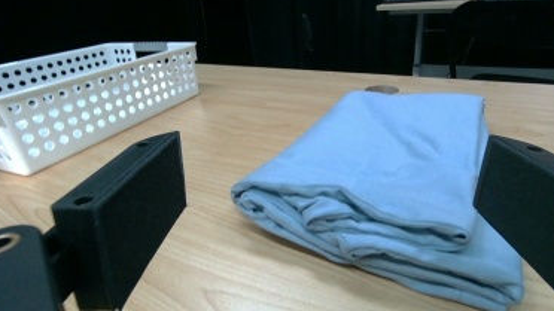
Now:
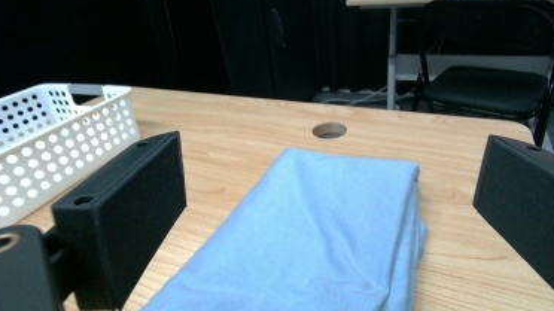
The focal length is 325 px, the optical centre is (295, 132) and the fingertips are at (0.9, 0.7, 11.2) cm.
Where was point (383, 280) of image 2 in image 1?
[470, 167]
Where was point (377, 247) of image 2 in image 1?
[460, 145]
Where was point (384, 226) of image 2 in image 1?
[463, 134]
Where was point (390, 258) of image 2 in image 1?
[474, 152]
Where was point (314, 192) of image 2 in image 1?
[386, 115]
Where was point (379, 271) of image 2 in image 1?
[465, 161]
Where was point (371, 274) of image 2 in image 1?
[459, 163]
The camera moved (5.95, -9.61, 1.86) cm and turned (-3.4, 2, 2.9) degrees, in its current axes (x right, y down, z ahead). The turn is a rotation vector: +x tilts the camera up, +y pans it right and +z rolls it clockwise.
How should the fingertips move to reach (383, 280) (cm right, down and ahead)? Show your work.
Same point in image 1: (470, 167)
Lens distortion: small
With the camera's turn undone = (470, 167) rotated by (3.4, -2, -2.9) degrees = (456, 139)
Shift in y = 139 - 280 = -141 px
Pixels from centre = 139 - 132 = 7 px
Depth = (focal length * move down - pixels from centre * move ahead) / shift = (325 * (-9.61) - 7 * 1.86) / (-141) = (-3123.25 - 13.02) / (-141) = -3136.27 / (-141) = 22.2 cm
Right of the camera = (x - centre x) * depth / focal length = (383 - 295) * 22.2 / 325 = 6.0 cm
Down from the camera = (y - centre y) * depth / focal length = (280 - 132) * 22.2 / 325 = 10.1 cm
Offset = (right, down, depth) - fingertips = (6.0, 10.1, 22.2) - (0.9, 0.7, 11.2) = (5.1, 9.4, 11.0) cm
Between the fingers? no
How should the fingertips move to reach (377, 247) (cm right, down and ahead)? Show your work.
Same point in image 1: (460, 145)
Lens distortion: small
With the camera's turn undone = (460, 145) rotated by (3.4, -2, -2.9) degrees = (446, 118)
Shift in y = 118 - 247 = -129 px
Pixels from centre = 118 - 132 = -14 px
Depth = (focal length * move down - pixels from centre * move ahead) / shift = (325 * (-9.61) - (-14) * 1.86) / (-129) = (-3123.25 - (-26.04)) / (-129) = -3097.21 / (-129) = 24.0 cm
Right of the camera = (x - centre x) * depth / focal length = (377 - 295) * 24.0 / 325 = 6.1 cm
Down from the camera = (y - centre y) * depth / focal length = (247 - 132) * 24.0 / 325 = 8.5 cm
Offset = (right, down, depth) - fingertips = (6.1, 8.5, 24.0) - (0.9, 0.7, 11.2) = (5.2, 7.8, 12.8) cm
Between the fingers? no
